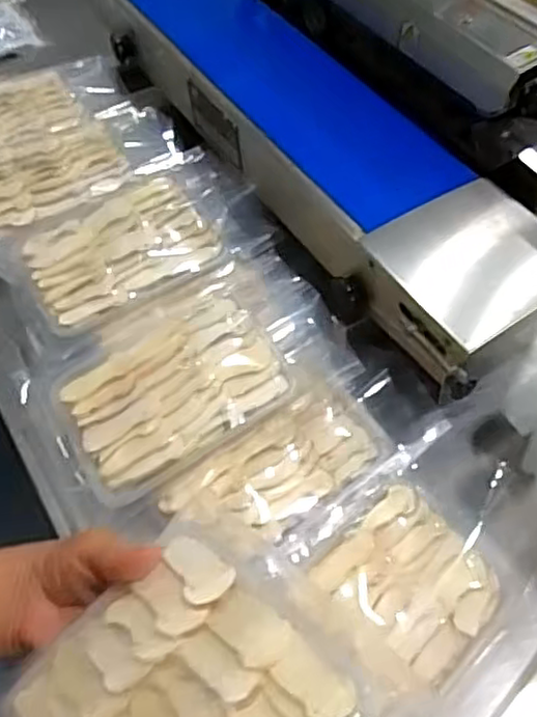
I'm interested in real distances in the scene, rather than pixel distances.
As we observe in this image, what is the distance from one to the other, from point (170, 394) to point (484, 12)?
449mm

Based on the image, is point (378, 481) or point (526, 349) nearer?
point (378, 481)

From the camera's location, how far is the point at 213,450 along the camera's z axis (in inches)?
23.37

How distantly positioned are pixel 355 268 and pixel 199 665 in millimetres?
347

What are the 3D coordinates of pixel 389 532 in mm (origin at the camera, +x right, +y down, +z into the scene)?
(98, 134, 553)

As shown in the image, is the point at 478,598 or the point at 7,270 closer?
the point at 478,598

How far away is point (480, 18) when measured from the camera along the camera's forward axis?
580 mm

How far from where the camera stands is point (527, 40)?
559mm

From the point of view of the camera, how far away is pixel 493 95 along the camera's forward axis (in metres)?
0.570

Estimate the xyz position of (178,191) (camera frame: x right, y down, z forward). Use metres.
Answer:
(-0.092, -0.180, 0.728)

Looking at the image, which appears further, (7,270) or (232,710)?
(7,270)

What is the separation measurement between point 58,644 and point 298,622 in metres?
0.147

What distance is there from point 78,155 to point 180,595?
54.3cm

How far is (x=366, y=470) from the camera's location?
0.588 m

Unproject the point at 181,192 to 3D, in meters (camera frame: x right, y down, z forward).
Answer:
(-0.089, -0.178, 0.727)

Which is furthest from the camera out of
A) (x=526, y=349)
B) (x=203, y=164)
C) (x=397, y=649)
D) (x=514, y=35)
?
(x=203, y=164)

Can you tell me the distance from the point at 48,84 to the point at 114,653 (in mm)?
697

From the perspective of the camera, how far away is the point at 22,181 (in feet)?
2.510

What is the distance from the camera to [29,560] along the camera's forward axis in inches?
18.17

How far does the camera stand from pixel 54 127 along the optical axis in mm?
815

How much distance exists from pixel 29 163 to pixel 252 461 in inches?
16.89

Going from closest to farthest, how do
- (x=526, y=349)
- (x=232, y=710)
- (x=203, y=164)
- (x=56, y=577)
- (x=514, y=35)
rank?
1. (x=232, y=710)
2. (x=56, y=577)
3. (x=514, y=35)
4. (x=526, y=349)
5. (x=203, y=164)

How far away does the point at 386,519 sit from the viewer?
56.0 centimetres
